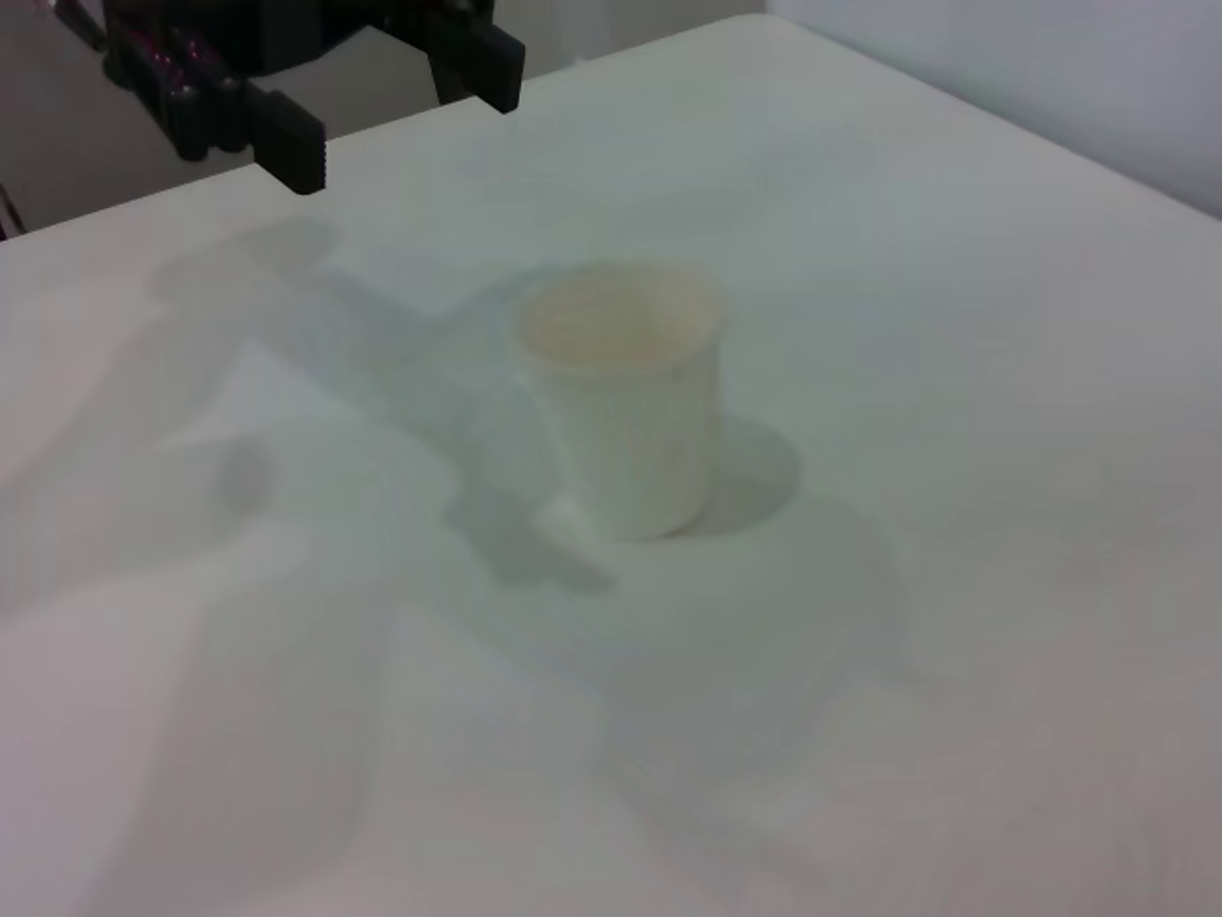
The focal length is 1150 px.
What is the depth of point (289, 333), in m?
0.555
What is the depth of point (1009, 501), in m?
0.417
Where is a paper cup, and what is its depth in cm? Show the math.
Pixel: (617, 342)
Edges: (609, 535), (623, 264)
Apparent span = √((623 − 609)² + (535 − 264)²) = 271 px
Real span ≈ 9.8 cm
Depth = focal length × real span ÷ apparent span = 1150 × 9.8 ÷ 271 = 41.6 cm
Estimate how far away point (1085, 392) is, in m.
0.461
